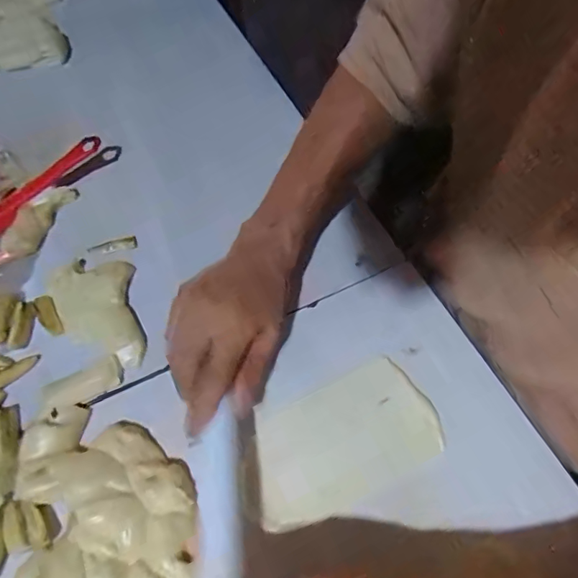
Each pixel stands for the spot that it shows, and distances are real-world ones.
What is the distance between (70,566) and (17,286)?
0.806ft

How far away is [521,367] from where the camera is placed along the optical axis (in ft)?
1.20

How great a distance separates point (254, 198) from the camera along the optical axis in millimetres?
825

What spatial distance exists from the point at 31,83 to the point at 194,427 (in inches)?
20.67

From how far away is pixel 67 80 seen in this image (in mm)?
605

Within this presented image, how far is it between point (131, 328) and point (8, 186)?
24.3 cm

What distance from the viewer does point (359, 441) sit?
1.208 ft

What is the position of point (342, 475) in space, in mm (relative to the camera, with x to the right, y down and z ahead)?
(41, 142, 357)

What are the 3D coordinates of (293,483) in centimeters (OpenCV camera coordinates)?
(0.4, 14.6, 35.4)

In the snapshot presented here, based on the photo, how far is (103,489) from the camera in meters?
0.33

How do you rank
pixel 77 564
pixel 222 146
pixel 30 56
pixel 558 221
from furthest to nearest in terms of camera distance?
pixel 222 146 → pixel 30 56 → pixel 77 564 → pixel 558 221

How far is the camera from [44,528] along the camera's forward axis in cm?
33.2

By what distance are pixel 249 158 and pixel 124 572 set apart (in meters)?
0.62

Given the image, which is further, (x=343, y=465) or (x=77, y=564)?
(x=343, y=465)

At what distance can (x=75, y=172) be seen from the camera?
475 mm

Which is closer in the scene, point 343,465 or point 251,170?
point 343,465

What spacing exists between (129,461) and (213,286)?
0.14 metres

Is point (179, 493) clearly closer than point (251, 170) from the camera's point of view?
Yes

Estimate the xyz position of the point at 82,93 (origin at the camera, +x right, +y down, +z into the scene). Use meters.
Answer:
(-0.269, -0.254, 0.611)

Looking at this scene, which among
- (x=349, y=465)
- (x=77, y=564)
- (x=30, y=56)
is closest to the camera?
(x=77, y=564)

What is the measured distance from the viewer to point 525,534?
1.241 feet

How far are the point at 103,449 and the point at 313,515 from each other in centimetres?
16.2

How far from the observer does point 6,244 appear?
433mm
